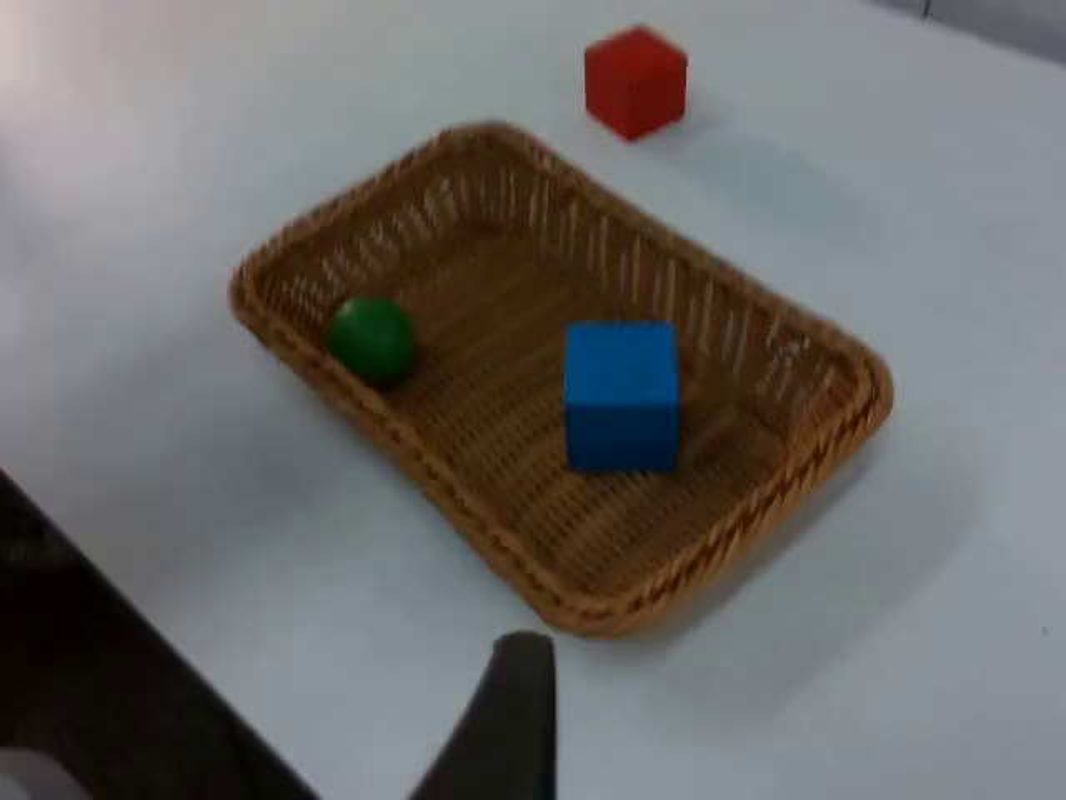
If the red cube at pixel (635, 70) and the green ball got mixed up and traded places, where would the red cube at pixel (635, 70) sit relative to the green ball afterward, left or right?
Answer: Left
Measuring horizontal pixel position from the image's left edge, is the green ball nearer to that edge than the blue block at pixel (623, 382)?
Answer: Yes
